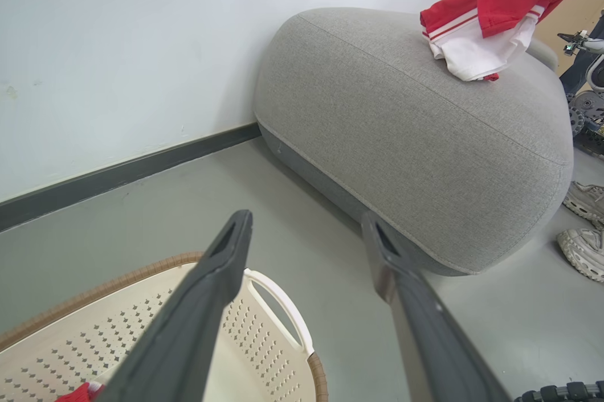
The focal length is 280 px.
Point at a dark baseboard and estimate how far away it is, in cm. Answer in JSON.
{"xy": [81, 185], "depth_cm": 43.4}
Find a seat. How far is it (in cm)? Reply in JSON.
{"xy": [405, 134], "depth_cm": 40.4}
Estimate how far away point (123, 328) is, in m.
0.28
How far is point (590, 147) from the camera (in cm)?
147.8
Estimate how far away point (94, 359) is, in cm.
27.1
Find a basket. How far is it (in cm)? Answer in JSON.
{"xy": [280, 294], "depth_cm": 29.0}
